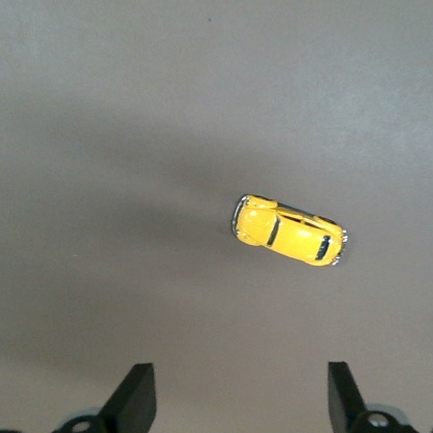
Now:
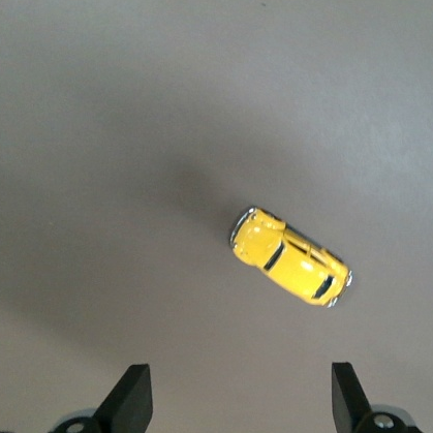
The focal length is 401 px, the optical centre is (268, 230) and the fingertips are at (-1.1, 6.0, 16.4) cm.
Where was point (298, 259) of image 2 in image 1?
[295, 229]
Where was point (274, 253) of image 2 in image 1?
[272, 229]
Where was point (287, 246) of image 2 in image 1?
[282, 220]
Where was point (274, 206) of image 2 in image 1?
[264, 190]
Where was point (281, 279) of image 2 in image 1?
[284, 250]
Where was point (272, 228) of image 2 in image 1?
[266, 208]
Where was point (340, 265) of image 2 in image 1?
[333, 225]
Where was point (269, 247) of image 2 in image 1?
[267, 225]
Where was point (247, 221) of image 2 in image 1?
[243, 208]
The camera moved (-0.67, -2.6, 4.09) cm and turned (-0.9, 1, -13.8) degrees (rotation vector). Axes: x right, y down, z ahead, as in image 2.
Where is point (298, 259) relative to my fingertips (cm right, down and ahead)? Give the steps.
Match in image 1: (295, 229)
Lens distortion: small
Corrected for the turn = (295, 229) rotated by (0.9, -1, 13.8) degrees = (288, 228)
Parallax in y = 228 − 259 = -31 px
Pixels from centre = 228 − 230 = -2 px
Depth = (focal length × move down − pixels from centre × move ahead) / parallax = (401 × (-2.6) − (-2) × 4.09) / (-31) = (-1042.6 − (-8.18)) / (-31) = -1034.42 / (-31) = 33.4 cm
Right of the camera ≈ 2.6 cm
Down from the camera ≈ 2.5 cm
From the fingertips = (right, down, depth) − fingertips = (2.6, 2.5, 33.4) − (-1.1, 6.0, 16.4) = (3.7, -3.5, 17.0) cm
Is that point where the fingertips would close? no
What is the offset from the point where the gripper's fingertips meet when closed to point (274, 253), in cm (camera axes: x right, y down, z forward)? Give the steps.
Match in image 1: (272, 229)
Lens distortion: small
Corrected for the turn = (272, 229) rotated by (0.9, -1, 13.8) degrees = (266, 223)
Parallax in y = 223 − 253 = -30 px
Pixels from centre = 223 − 230 = -7 px
Depth = (focal length × move down − pixels from centre × move ahead) / parallax = (401 × (-2.6) − (-7) × 4.09) / (-30) = (-1042.6 − (-28.63)) / (-30) = -1013.97 / (-30) = 33.8 cm
Right of the camera = (x − centre x) × depth / focal length = (274 − 268) × 33.8 / 401 = 0.5 cm
Down from the camera = (y − centre y) × depth / focal length = (253 − 230) × 33.8 / 401 = 1.9 cm
From the fingertips = (right, down, depth) − fingertips = (0.5, 1.9, 33.8) − (-1.1, 6.0, 16.4) = (1.6, -4.1, 17.4) cm
Is that point where the fingertips would close? no
